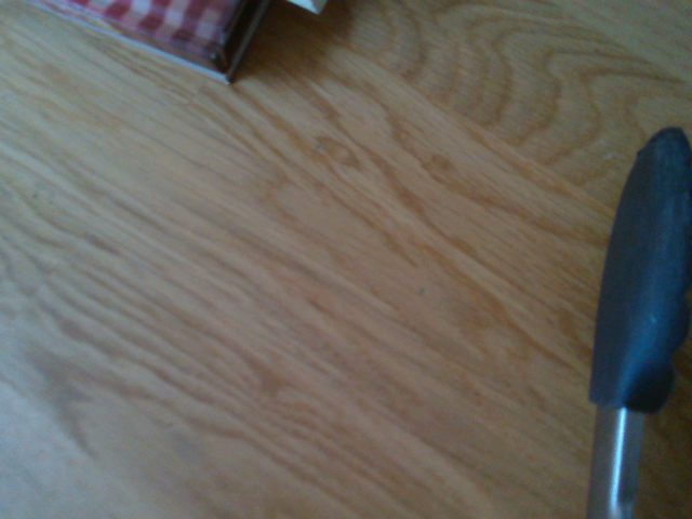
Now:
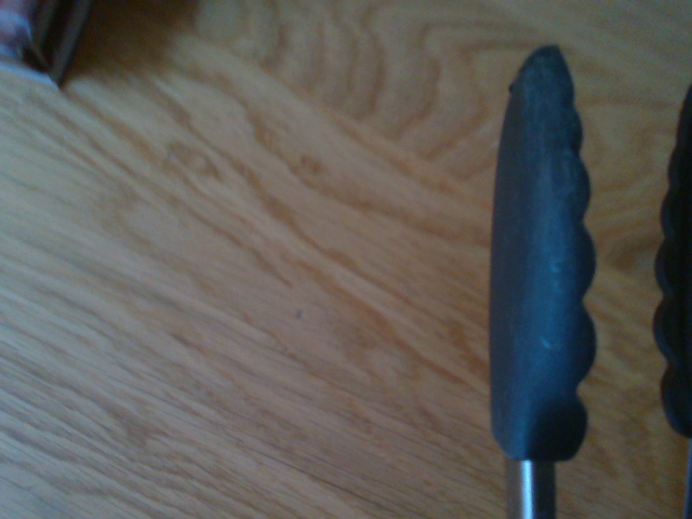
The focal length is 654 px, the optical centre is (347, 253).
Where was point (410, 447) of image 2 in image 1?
[513, 418]
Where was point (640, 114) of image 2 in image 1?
out of view
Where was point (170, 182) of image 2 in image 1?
[315, 167]
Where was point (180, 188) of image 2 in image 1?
[323, 173]
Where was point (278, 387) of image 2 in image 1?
[398, 355]
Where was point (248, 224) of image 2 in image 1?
[380, 209]
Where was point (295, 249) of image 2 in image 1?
[421, 234]
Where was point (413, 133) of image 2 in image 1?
[536, 138]
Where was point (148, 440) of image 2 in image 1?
[284, 390]
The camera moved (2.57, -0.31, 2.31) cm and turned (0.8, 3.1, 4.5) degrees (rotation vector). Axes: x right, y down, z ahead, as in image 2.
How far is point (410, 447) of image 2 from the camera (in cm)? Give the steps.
In image 1: (513, 418)
Lens distortion: small
Without the rotation = (513, 418) rotated by (-0.8, -3.1, -4.5) degrees = (489, 414)
Parallax in x = 489 - 410 = 79 px
Pixels from centre = 489 - 347 = 142 px
Depth = (focal length * move right - pixels from centre * move ahead) / parallax = (654 * 2.57 - 142 * 2.31) / 79 = (1680.78 - 328.02) / 79 = 1352.76 / 79 = 17.1 cm
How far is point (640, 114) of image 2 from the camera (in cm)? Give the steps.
In image 1: out of view, so can't triangulate
Depth ≈ 18.6 cm
